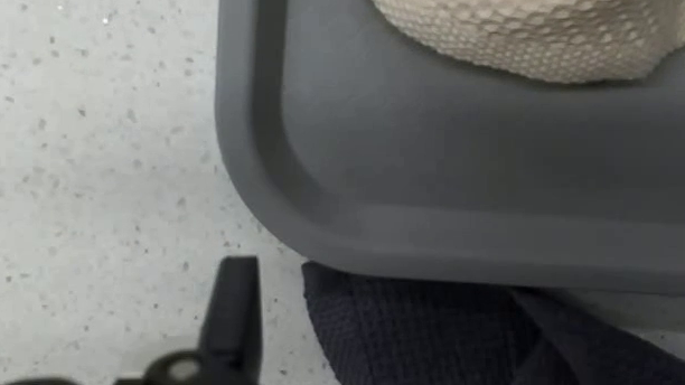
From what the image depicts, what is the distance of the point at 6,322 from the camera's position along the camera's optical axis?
11.70 inches

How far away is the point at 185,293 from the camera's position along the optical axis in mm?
296

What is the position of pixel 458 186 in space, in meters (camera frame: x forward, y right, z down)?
(0.284, 0.040, -0.002)

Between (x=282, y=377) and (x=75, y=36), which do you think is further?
(x=282, y=377)

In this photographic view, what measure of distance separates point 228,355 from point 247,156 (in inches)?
5.77

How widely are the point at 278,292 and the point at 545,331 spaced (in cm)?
9.6

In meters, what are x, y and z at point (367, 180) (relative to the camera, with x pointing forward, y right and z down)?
(0.281, 0.008, -0.004)

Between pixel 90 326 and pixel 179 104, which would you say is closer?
pixel 179 104

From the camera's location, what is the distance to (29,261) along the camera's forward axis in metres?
0.29

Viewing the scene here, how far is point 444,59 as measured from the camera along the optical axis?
268 millimetres

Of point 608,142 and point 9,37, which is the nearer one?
point 9,37

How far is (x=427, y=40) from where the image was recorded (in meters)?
0.24

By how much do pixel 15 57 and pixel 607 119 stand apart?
0.647 feet

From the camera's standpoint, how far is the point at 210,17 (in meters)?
0.26

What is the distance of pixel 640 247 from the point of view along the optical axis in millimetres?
288

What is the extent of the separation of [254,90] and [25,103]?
0.08 m

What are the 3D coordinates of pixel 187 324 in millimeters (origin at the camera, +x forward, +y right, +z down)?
(301, -57, 49)

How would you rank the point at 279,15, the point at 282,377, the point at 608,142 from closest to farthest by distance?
the point at 279,15
the point at 608,142
the point at 282,377

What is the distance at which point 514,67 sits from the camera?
0.24m

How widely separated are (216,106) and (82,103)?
4.9cm

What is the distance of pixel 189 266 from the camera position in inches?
11.51

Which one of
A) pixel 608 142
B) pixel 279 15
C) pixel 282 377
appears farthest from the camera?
pixel 282 377
